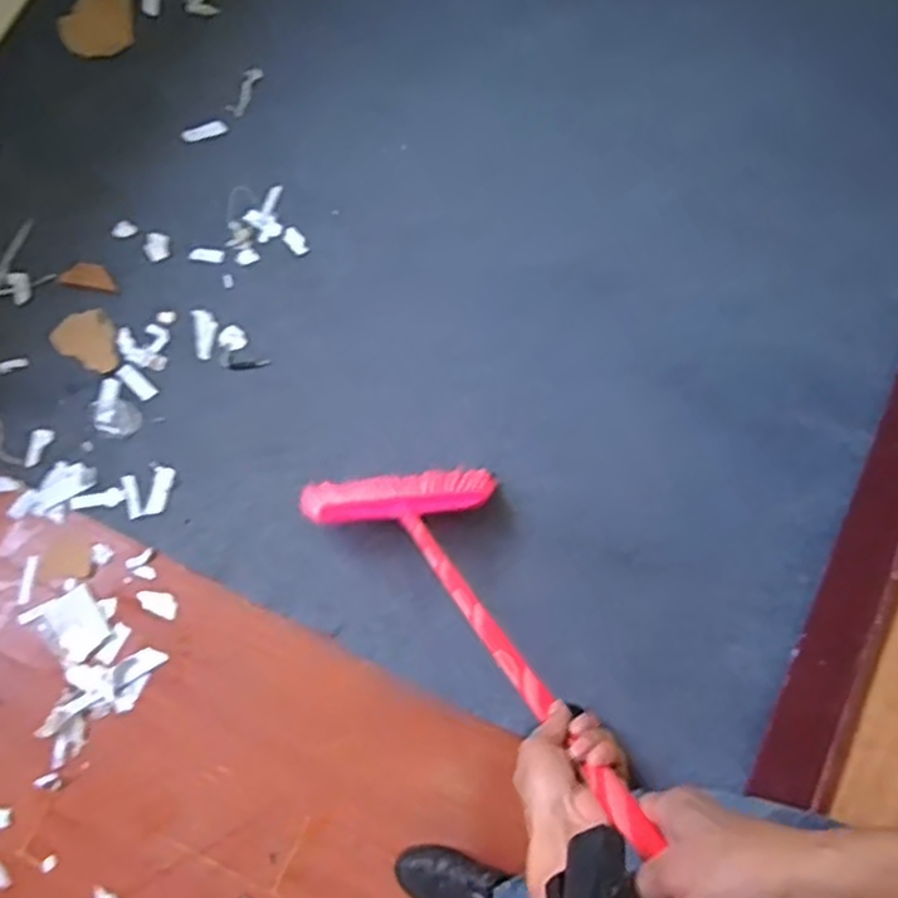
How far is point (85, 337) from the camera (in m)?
1.510
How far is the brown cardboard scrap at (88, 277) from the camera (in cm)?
153.3
